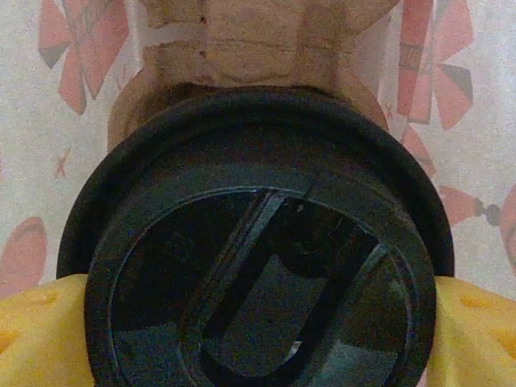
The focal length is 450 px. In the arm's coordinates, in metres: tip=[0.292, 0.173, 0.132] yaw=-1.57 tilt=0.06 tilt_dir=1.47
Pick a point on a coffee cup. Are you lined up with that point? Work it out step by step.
Coffee cup: pixel (257, 246)
Spot straight below the gripper: (258, 302)
Gap right in the picture ≈ 0.000 m
Gap up in the picture ≈ 0.020 m
Picture right, in the arm's axes = (cos(yaw), sin(yaw)) = (cos(-1.57), sin(-1.57)) = (0.001, -1.000)
Picture up, in the arm's axes = (-sin(yaw), cos(yaw)) = (1.000, 0.001)
Move = gap right × picture right + gap up × picture up = 0.000 × (0.001, -1.000) + 0.020 × (1.000, 0.001) = (0.020, 0.000) m
New position = tip + move = (0.292, 0.173) + (0.020, 0.000) = (0.312, 0.173) m
Length of the move = √(0.020² + 0.000²) = 0.02000 m
Lined up (within 0.02 m)? 0.02000 ≥ 0.02, so no
